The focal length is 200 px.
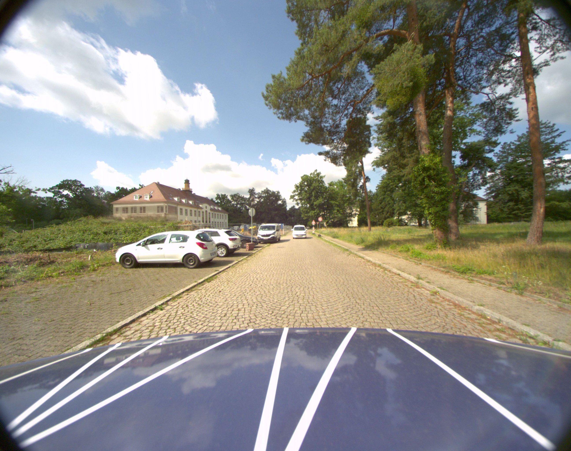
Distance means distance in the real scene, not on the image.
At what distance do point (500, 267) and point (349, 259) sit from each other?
5.03 m

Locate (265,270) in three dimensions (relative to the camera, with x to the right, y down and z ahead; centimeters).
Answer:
(-83, 167, 789)

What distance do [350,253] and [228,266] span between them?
23.8 ft

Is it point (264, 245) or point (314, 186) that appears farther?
point (314, 186)

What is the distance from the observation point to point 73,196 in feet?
232

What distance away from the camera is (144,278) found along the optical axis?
23.1ft

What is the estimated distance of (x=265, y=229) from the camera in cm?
2199

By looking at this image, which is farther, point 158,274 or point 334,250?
point 334,250

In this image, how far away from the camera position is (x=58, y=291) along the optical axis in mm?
5599

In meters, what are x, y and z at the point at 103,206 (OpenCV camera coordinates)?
(-73.04, -8.58, 79.92)

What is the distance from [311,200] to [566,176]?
67.5 metres

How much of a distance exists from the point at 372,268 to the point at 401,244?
20.3 feet

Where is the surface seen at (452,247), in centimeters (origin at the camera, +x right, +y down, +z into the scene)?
(821, 96, 991)

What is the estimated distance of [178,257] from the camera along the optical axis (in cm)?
779

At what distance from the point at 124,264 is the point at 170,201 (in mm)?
58102

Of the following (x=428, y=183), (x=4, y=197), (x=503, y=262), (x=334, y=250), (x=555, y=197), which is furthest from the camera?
(x=555, y=197)

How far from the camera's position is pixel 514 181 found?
5812 centimetres

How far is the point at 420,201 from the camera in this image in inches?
368

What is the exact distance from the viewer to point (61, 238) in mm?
17860

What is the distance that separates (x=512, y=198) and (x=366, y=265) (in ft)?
265

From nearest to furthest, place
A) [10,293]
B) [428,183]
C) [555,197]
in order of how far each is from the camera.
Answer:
[10,293], [428,183], [555,197]

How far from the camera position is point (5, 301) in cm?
484

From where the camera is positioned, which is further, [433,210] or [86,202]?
[86,202]
